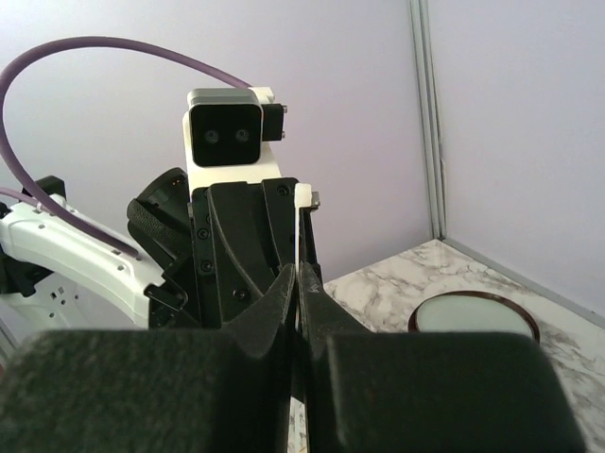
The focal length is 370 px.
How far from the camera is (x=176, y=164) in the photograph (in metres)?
0.731

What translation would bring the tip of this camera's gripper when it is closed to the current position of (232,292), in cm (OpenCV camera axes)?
(-3.3, 1.6, 4.7)

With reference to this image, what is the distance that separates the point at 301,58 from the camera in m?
0.749

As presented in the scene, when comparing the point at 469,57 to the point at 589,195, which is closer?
the point at 589,195

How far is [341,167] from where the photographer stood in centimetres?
85.8

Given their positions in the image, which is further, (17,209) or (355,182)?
(355,182)

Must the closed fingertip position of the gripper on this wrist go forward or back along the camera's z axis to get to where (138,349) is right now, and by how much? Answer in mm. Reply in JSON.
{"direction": "back", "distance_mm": 116}

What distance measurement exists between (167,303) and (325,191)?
1.985 ft

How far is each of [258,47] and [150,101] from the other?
22.9 centimetres

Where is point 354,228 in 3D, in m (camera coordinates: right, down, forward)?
(0.125, 0.001, 0.924)

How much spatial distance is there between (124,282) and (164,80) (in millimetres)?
492

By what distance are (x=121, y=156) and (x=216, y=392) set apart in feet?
2.485

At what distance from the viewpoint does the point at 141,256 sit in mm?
330

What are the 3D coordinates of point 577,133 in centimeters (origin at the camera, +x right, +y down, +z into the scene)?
(43.2, -15.1, 58.1)

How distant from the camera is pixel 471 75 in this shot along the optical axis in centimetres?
74.3

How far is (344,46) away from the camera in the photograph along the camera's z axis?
77.1 cm

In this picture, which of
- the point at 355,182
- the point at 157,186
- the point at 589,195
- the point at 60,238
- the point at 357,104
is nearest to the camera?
the point at 157,186

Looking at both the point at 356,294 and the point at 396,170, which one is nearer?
the point at 356,294

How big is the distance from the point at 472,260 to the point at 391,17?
566mm

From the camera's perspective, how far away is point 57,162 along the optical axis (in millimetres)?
660

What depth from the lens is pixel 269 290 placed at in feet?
0.373

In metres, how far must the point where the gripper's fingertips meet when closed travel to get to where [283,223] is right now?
0.051

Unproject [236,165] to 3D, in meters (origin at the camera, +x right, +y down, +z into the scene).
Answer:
(-0.043, -0.040, 0.235)

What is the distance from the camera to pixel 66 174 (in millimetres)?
671

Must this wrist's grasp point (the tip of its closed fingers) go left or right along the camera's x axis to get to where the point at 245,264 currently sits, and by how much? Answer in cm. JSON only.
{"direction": "left", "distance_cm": 2.2}

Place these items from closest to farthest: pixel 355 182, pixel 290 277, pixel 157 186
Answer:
pixel 290 277 < pixel 157 186 < pixel 355 182

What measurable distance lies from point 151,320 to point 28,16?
58.4cm
